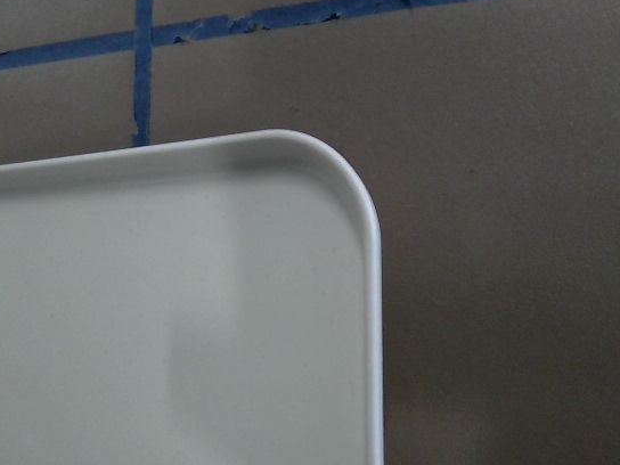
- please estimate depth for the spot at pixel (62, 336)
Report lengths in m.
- 0.220 meters
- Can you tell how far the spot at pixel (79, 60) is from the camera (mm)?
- 277 millimeters
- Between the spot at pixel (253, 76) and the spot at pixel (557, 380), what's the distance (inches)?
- 7.0 inches
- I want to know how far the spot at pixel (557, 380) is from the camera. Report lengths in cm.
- 18.7 centimeters
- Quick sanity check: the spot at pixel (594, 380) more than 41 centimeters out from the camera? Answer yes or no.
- no
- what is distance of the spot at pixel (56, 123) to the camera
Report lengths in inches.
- 11.0 inches
